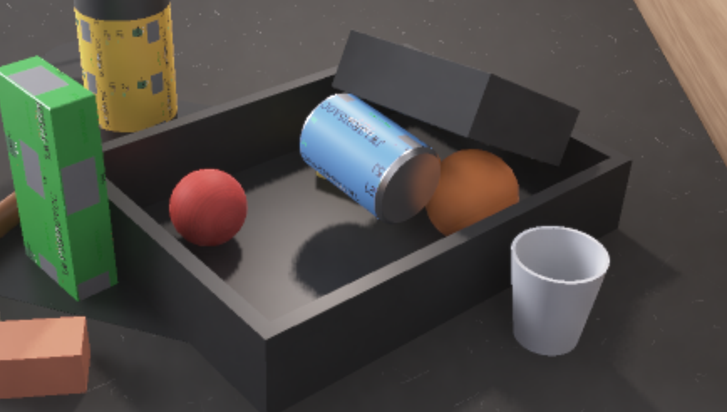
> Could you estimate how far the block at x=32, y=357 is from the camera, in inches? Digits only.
28.4
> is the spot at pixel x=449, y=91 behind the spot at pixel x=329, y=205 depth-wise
no
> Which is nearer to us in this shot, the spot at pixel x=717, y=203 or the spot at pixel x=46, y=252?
spot at pixel x=46, y=252
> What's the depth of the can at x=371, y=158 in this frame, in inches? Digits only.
33.0
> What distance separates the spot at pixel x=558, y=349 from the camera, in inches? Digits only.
31.4
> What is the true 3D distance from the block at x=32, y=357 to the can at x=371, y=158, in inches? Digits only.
12.0
